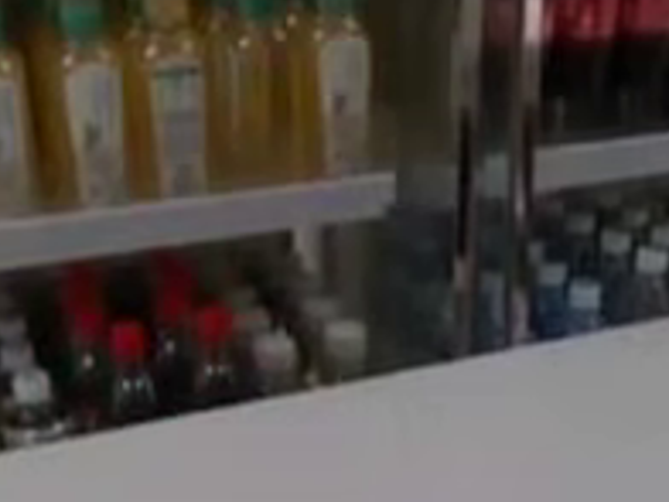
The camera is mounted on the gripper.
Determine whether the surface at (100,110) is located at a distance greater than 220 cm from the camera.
no
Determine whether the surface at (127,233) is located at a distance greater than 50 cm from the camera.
yes
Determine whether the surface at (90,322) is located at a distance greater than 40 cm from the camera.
yes
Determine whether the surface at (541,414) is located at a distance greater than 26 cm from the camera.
yes
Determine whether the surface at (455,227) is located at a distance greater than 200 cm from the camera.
no
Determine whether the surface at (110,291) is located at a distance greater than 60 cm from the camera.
yes
